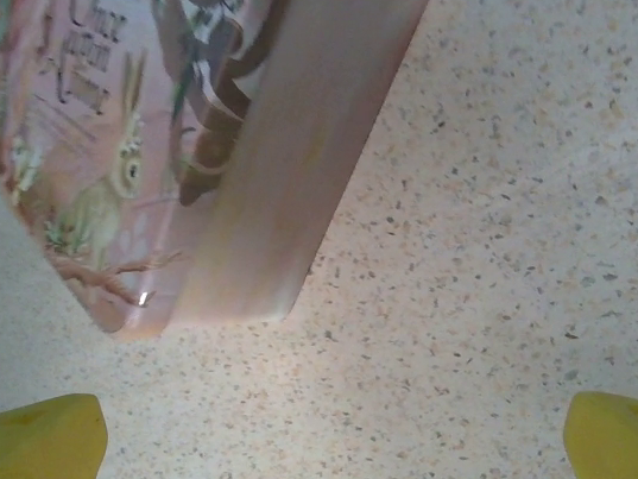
point (74, 443) depth: 3.4 inches
point (12, 180) camera depth: 9.1 inches
point (543, 384) depth from viewpoint: 6.1 inches
point (19, 84) camera range: 9.3 inches
nearer the camera, point (254, 233) or point (213, 445): point (254, 233)
straight-line distance point (543, 384) to point (74, 443): 5.5 inches
